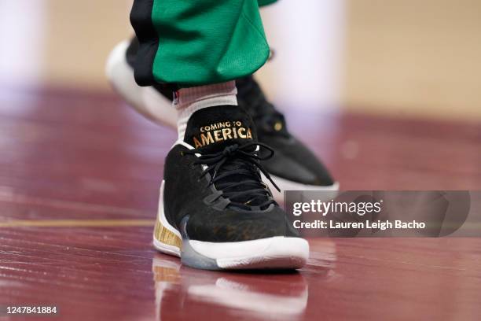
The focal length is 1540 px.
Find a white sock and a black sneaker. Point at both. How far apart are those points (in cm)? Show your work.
White sock: at (202, 101), depth ≈ 145.9 cm
Black sneaker: at (248, 98), depth ≈ 181.7 cm
Offset across the image ≈ 4.9 cm
Depth offset = 181.7 - 145.9 = 35.8 cm
Total distance = √(offset across the image² + depth offset²) = √(4.9² + 35.8²) = 36.1 cm
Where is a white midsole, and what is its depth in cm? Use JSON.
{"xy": [235, 246], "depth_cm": 136.4}
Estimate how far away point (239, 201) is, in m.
1.40
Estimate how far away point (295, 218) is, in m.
1.43
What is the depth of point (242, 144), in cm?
143.9
